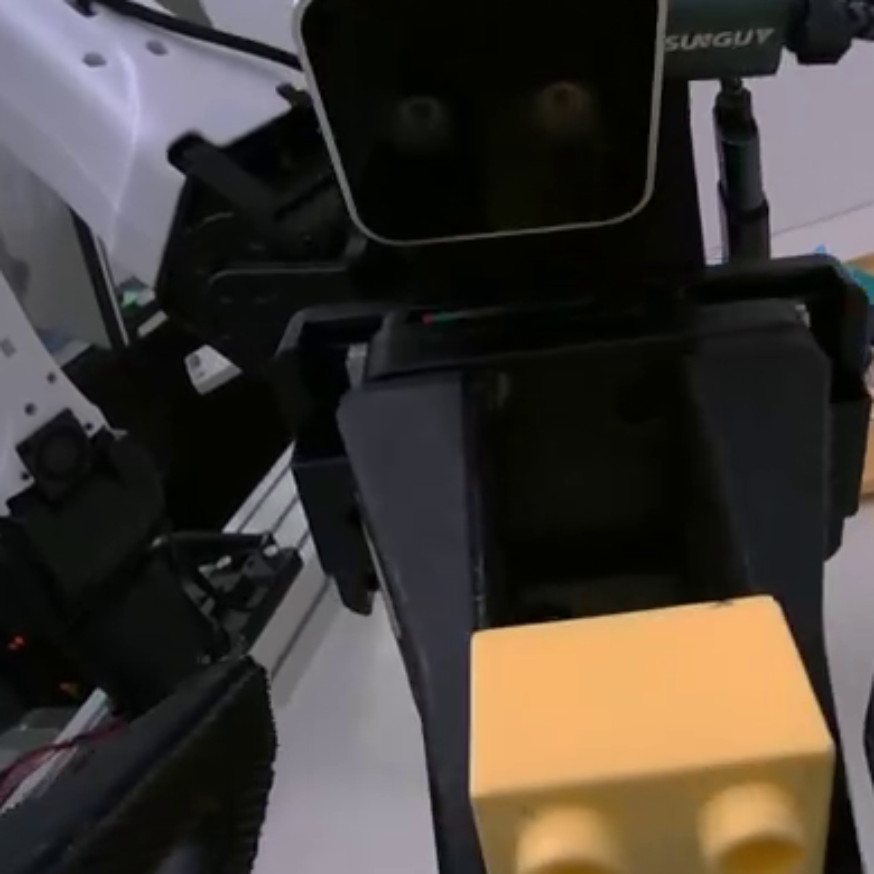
[request] The yellow block — depth? Roughly is fine. Tell me briefly.
[reply] The depth of the yellow block is 8 centimeters.
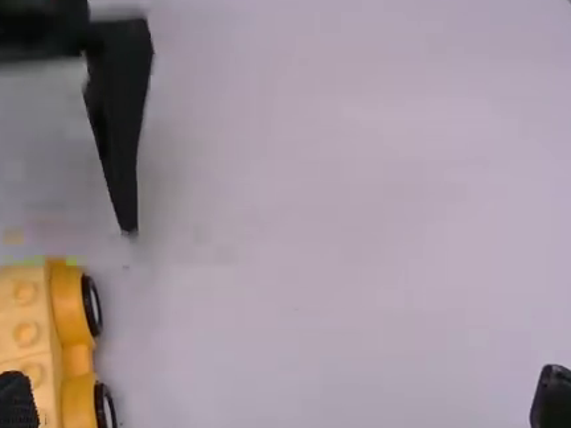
[request] The yellow Lego taxi assembly — depth? Roughly is fine. Tell me briefly.
[reply] The depth of the yellow Lego taxi assembly is 20 centimeters.
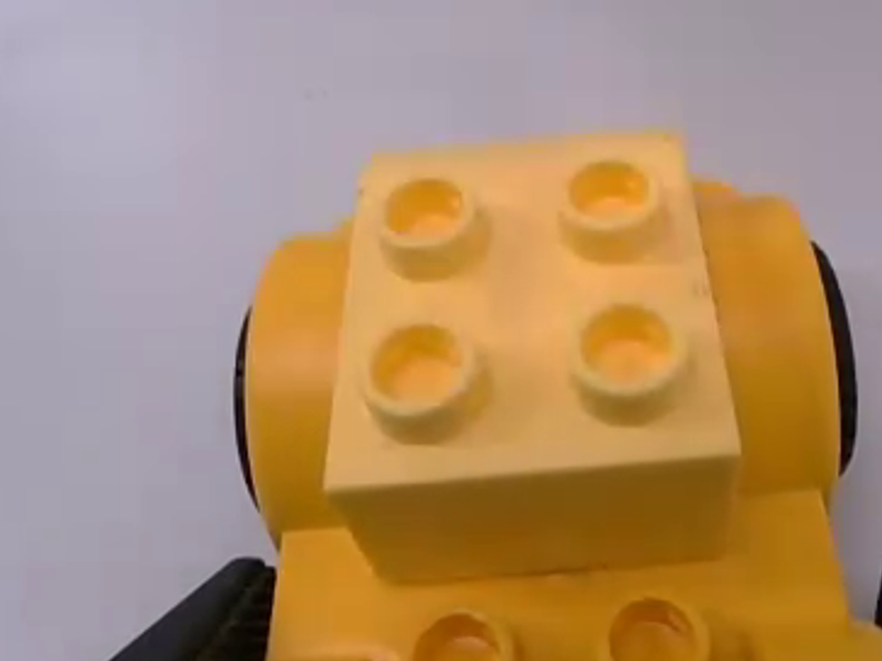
[request] The yellow block seen at (535, 402) — depth? Roughly is fine. Tell me briefly.
[reply] The depth of the yellow block seen at (535, 402) is 7 centimeters.
